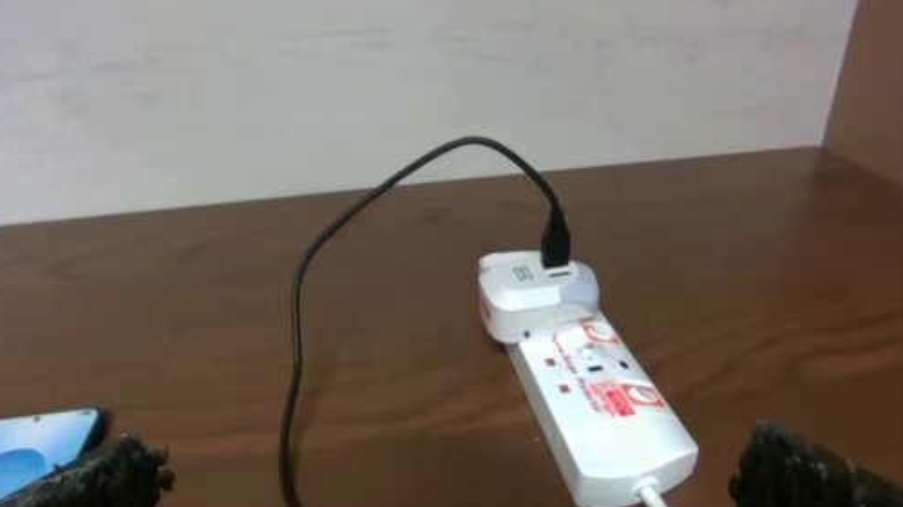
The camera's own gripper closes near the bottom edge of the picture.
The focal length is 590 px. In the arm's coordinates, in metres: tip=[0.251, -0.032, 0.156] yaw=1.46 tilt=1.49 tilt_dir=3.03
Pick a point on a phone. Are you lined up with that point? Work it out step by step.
Phone: at (9, 451)
Going straight down, the gripper lands: below the image
Error right in the image ≈ -0.237 m
Error up in the image ≈ 0.160 m
Image right, in the arm's axes = (cos(yaw), sin(yaw)) = (cos(1.46), sin(1.46)) = (0.111, 0.994)
Image up, in the arm's axes = (-sin(yaw), cos(yaw)) = (-0.994, 0.111)
Move = error right × image right + error up × image up = -0.237 × (0.111, 0.994) + 0.160 × (-0.994, 0.111) = (-0.185, -0.218) m
Target = tip + move = (0.251, -0.032) + (-0.185, -0.218) = (0.066, -0.250) m
Distance to move = √((-0.185)² + (-0.218)²) = 0.286 m
Lined up (within 0.02 m)? 0.286 ≥ 0.02, so no
